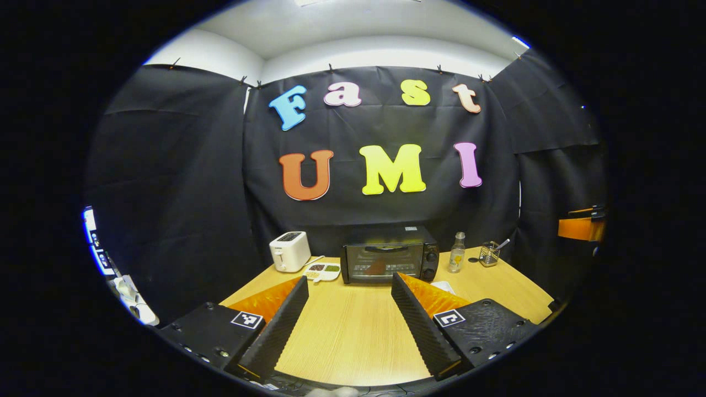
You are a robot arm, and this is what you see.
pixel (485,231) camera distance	81.6 cm
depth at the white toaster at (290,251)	66.3 cm
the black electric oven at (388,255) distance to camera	53.8 cm
